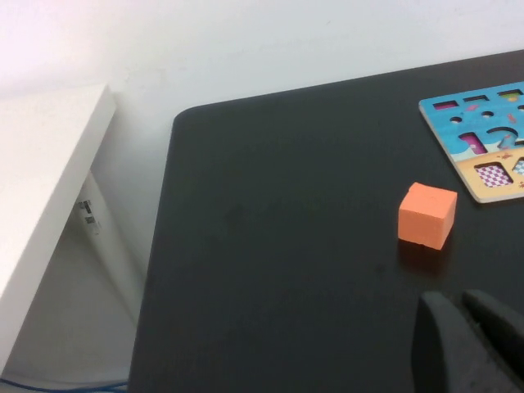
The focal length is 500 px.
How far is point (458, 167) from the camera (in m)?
0.444
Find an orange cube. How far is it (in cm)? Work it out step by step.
Location: (426, 212)
Endpoints: (419, 243), (433, 187)
Apparent size = √((433 − 419)² + (243 − 187)²) = 58 px
Physical size ≈ 4.4 cm
Distance = focal length × physical size / apparent size = 500 × 4.4 / 58 = 37.9 cm
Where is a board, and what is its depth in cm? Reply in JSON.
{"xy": [477, 124], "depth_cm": 49.0}
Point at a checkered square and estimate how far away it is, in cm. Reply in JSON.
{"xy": [494, 175], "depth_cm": 42.8}
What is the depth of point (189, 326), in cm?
35.3
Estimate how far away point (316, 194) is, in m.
0.448
